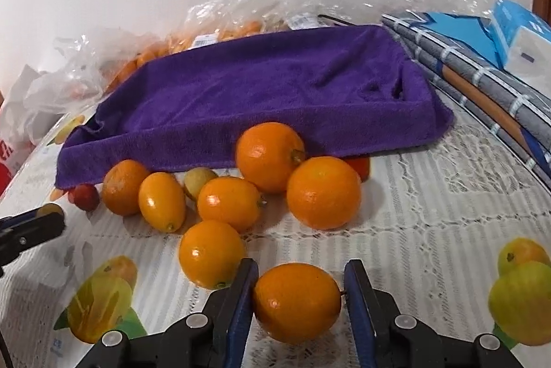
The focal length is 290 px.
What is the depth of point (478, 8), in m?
0.34
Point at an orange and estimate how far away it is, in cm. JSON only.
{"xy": [297, 302], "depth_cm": 9.4}
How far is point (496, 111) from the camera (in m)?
0.18
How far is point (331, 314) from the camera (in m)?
0.10
